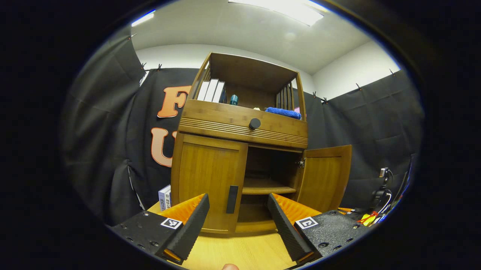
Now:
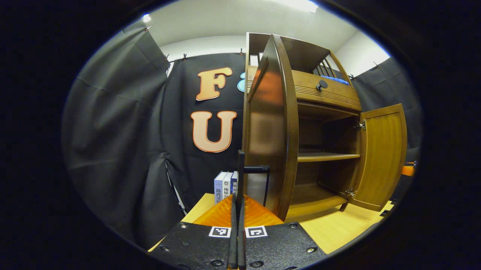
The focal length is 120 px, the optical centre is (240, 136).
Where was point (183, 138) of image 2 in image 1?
[144, 149]
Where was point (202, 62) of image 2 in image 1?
[173, 75]
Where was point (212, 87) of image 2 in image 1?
[172, 105]
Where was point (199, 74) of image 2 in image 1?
[165, 89]
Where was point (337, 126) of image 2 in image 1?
[282, 157]
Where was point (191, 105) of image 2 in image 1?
[153, 120]
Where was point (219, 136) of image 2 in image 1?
[172, 153]
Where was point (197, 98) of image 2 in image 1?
[158, 115]
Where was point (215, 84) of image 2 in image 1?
[175, 103]
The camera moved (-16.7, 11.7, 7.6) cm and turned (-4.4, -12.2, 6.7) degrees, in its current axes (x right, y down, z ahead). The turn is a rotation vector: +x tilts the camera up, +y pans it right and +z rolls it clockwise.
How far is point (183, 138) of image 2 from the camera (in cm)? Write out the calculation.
Match in image 1: (144, 149)
Lens distortion: too large to triangulate
Depth by eye ≈ 82.9 cm
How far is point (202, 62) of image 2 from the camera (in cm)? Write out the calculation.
Match in image 1: (173, 75)
Lens distortion: too large to triangulate
Depth by eye ≈ 83.0 cm
